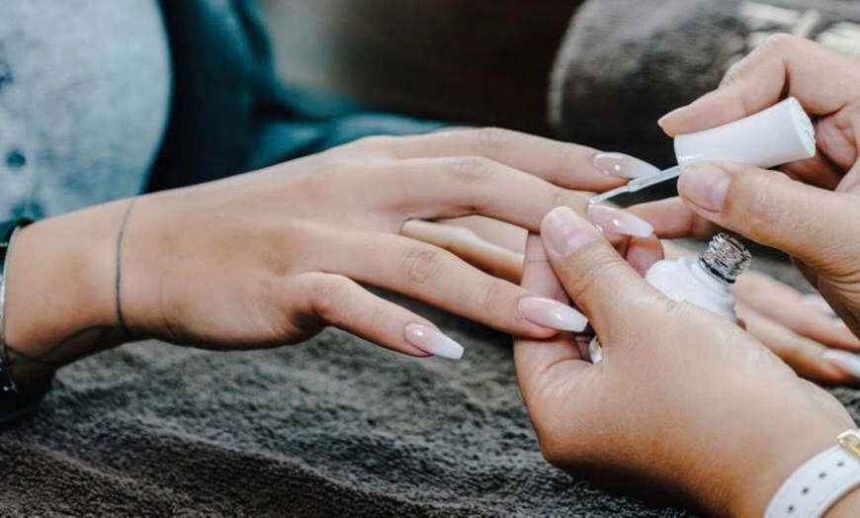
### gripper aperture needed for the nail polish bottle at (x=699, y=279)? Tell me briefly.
I'd put it at 2.3 centimeters.

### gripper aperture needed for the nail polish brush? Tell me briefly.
I'd put it at 1.2 centimeters.

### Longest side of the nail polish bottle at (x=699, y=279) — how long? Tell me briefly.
close to 5.5 centimeters

